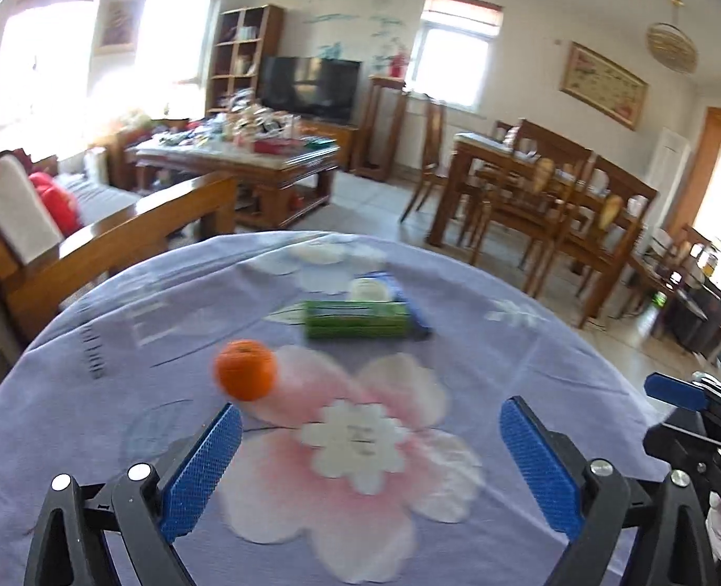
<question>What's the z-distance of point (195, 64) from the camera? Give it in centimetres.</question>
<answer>Approximately 284.2 centimetres.</answer>
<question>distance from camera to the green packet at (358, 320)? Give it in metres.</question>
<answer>Approximately 0.242 metres.</answer>
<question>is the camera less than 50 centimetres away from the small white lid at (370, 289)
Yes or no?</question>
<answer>Yes.</answer>
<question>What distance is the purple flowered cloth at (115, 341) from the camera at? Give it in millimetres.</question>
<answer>Approximately 188 millimetres.</answer>
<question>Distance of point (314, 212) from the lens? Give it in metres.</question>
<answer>Approximately 2.170 metres.</answer>
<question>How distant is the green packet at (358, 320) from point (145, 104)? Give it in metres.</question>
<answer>Approximately 3.821 metres.</answer>
